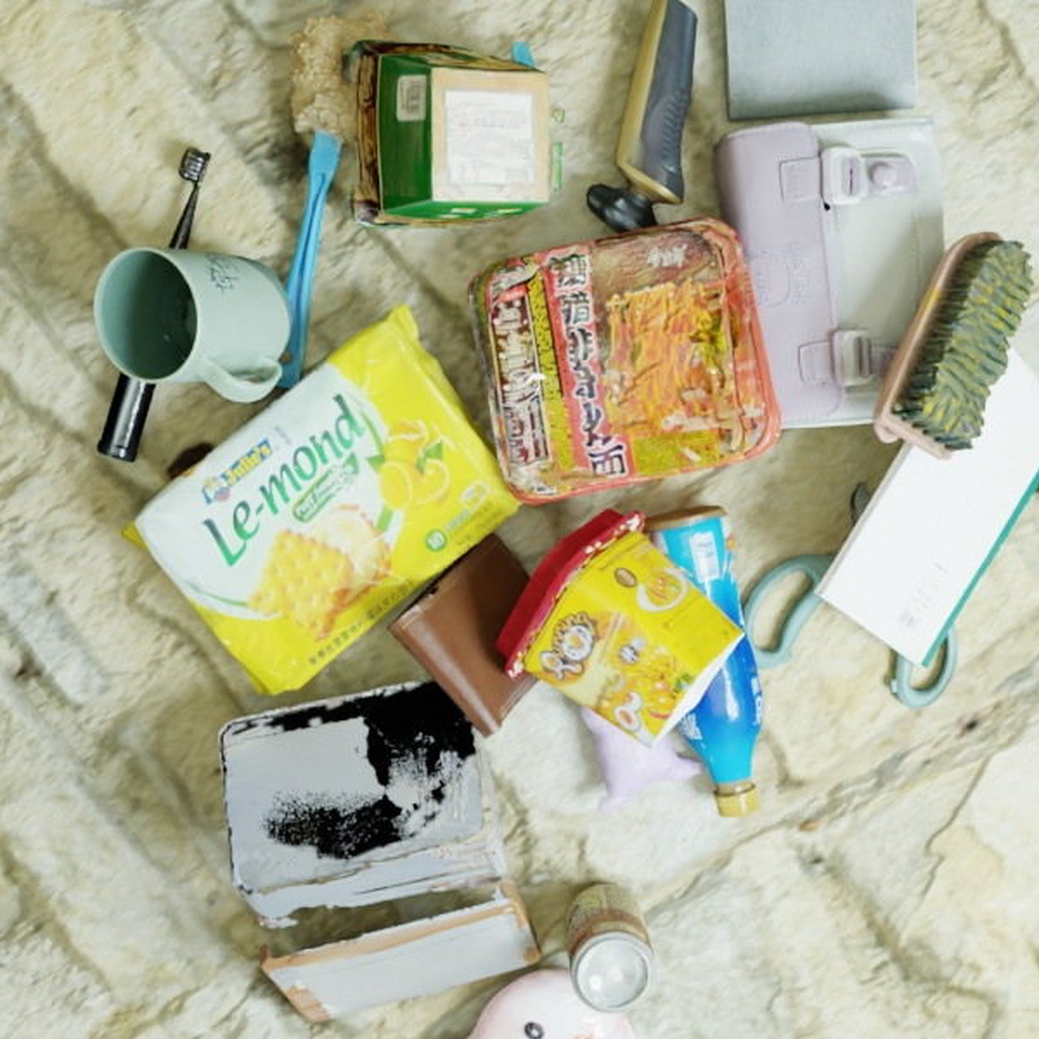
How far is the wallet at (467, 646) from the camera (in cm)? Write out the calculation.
Edges: (437, 577), (533, 685)
Real span across the line of sight ~ 9.8 cm
Span in pixels = sqrt((533 - 437)**2 + (685 - 577)**2) = 144 px
Focal length ~ 1590 px
Depth = focal length * real span / span in pixels = 1590 * 9.8 / 144 = 108.2 cm
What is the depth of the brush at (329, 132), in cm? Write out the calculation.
Edges: (377, 14), (281, 388)
Real span across the line of sight ~ 25.7 cm
Span in pixels = sqrt((377 - 281)**2 + (388 - 14)**2) = 386 px
Depth = focal length * real span / span in pixels = 1590 * 25.7 / 386 = 105.9 cm
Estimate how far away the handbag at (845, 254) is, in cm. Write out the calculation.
Edges: (829, 121), (829, 427)
Real span across the line of sight ~ 20.5 cm
Span in pixels = 427 - 121 = 306 px
Depth = focal length * real span / span in pixels = 1590 * 20.5 / 306 = 106.5 cm
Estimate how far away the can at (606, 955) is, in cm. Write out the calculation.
Edges: (610, 882), (614, 1012)
Real span across the line of sight ~ 9.1 cm
Span in pixels = sqrt((614 - 610)**2 + (1012 - 882)**2) = 130 px
Depth = focal length * real span / span in pixels = 1590 * 9.1 / 130 = 111.3 cm
